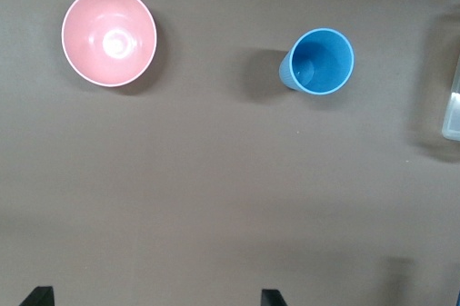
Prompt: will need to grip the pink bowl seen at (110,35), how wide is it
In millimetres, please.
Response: roughly 135 millimetres

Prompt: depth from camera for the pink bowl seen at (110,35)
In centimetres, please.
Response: roughly 53.6 centimetres

